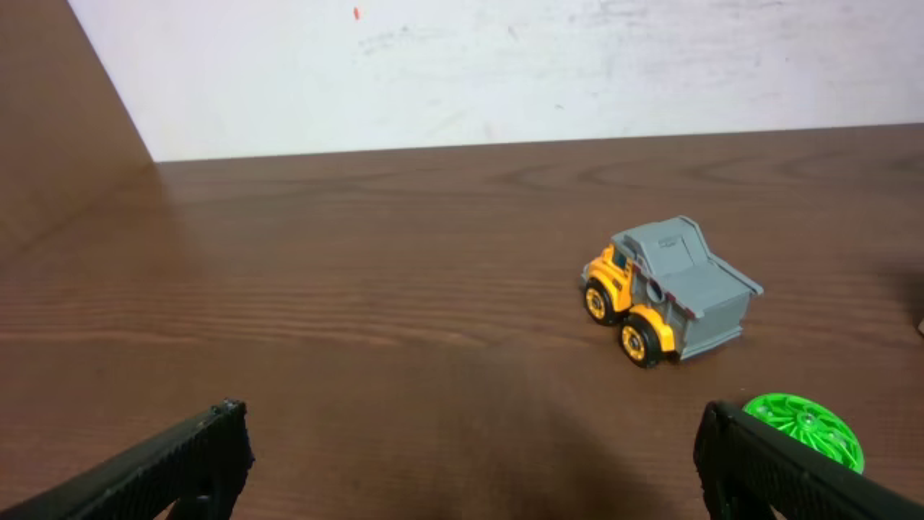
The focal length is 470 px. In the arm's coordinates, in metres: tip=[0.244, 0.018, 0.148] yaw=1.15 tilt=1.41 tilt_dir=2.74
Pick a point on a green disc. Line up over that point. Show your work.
Green disc: at (804, 428)
Going straight down, the gripper lands: below the picture
Error right in the picture ≈ 0.156 m
Error up in the picture ≈ 0.078 m
Picture right, in the arm's axes = (cos(yaw), sin(yaw)) = (cos(1.15), sin(1.15)) = (0.408, 0.913)
Picture up, in the arm's axes = (-sin(yaw), cos(yaw)) = (-0.913, 0.408)
Move = error right × picture right + error up × picture up = 0.156 × (0.408, 0.913) + 0.078 × (-0.913, 0.408) = (-0.008, 0.174) m
Target = tip + move = (0.244, 0.018) + (-0.008, 0.174) = (0.236, 0.192) m
Length of the move = √((-0.008)² + 0.174²) = 0.174 m
Lined up before the move (within 0.02 m)? 0.174 ≥ 0.02, so no
